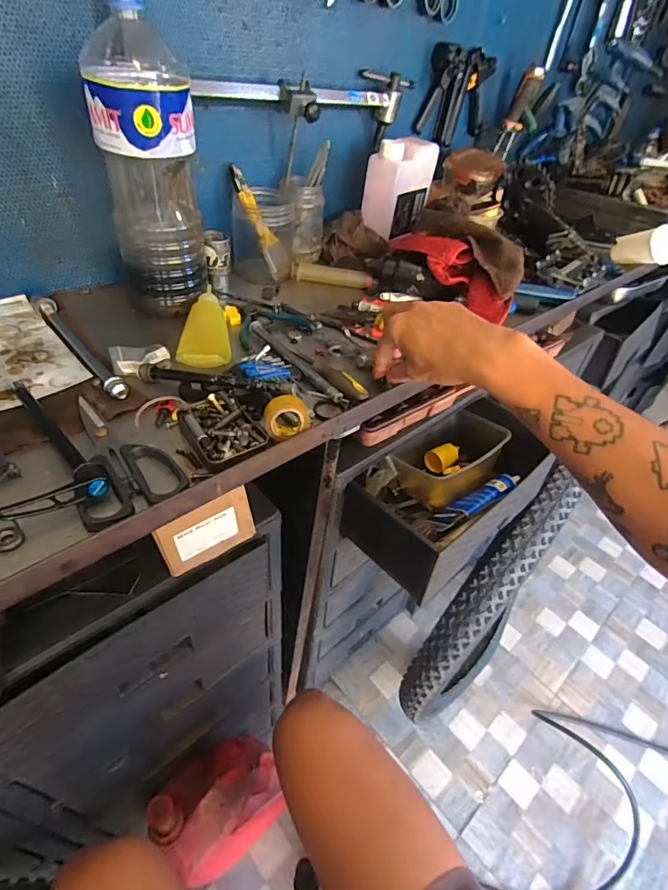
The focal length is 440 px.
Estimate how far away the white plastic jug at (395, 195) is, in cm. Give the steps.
Edges: (413, 136), (384, 240)
True size parallel to the image plane ≈ 18.7 cm
Size in the image = √((413 − 384)² + (240 − 136)²) = 108 px
Distance = focal length × true size / size in the image = 440 × 18.7 / 108 = 76.2 cm
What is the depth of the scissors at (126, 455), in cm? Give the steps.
Edges: (87, 402), (87, 530)
True size parallel to the image plane ≈ 11.5 cm
Size in the image = 530 − 402 = 128 px
Distance = focal length × true size / size in the image = 440 × 11.5 / 128 = 39.5 cm
